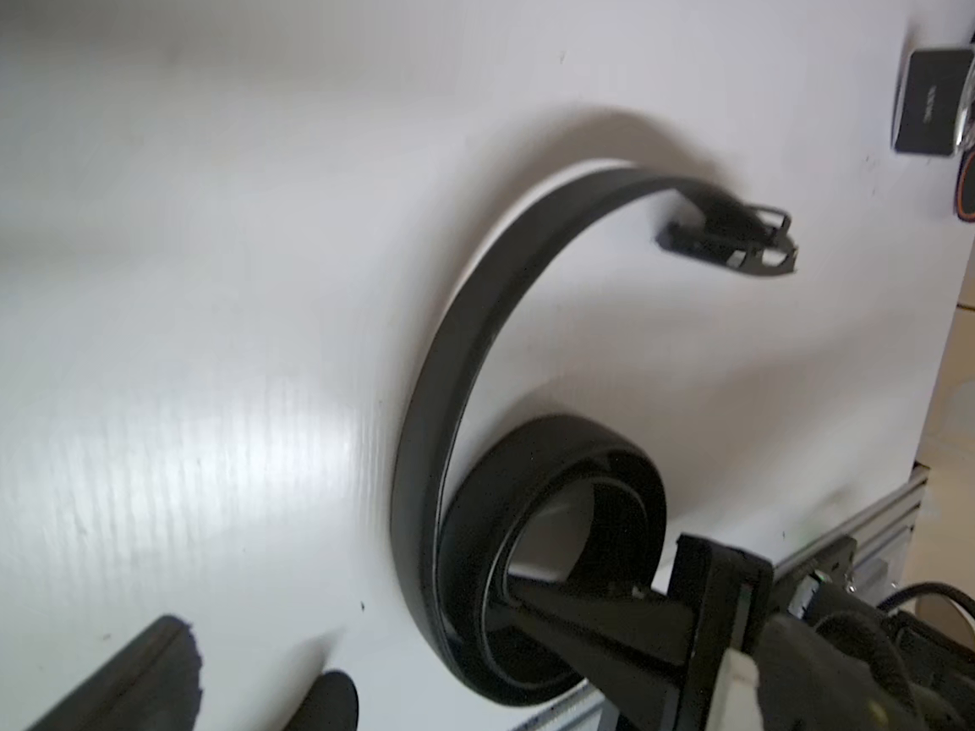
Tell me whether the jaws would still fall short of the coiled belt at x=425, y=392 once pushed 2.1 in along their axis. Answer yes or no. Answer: yes
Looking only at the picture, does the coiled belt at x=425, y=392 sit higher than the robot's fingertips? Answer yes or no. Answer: yes
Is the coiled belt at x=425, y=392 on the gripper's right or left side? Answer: left
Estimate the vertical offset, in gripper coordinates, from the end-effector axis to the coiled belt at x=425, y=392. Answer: down 1.2 in
